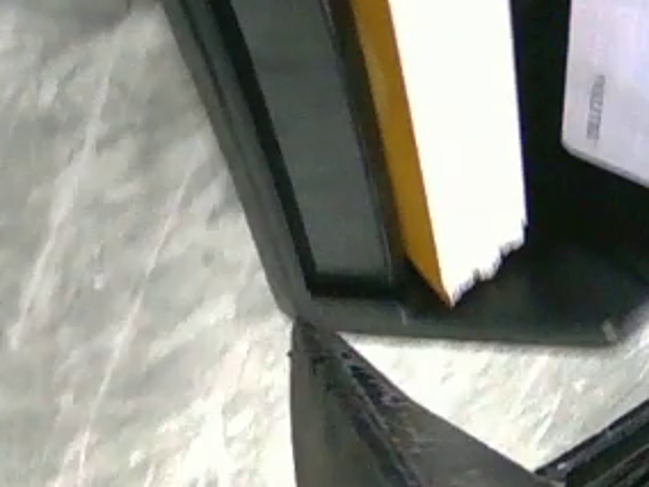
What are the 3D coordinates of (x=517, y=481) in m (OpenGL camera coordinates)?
(0.016, -0.021, -0.089)

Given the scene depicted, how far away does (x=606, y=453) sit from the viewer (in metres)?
0.486

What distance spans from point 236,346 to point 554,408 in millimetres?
208

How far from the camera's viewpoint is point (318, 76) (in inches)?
5.95

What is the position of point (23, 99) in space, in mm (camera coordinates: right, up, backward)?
(-55, 26, -173)

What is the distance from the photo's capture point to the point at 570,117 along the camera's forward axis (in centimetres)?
19.3

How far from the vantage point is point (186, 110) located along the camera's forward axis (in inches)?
7.87

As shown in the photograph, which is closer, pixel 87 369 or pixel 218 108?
pixel 218 108

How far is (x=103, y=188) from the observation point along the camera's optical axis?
197mm

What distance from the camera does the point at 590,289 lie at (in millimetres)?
200

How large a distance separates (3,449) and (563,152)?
0.139m

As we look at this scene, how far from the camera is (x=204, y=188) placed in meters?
0.216

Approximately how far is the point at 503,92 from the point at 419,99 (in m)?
0.020

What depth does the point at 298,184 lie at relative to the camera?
175 millimetres

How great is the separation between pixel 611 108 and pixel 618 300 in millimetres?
39

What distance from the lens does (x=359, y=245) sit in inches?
7.25

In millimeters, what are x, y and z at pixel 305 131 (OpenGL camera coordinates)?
(-4, 18, -162)

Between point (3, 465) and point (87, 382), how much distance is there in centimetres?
2.7

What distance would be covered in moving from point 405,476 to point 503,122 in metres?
0.094
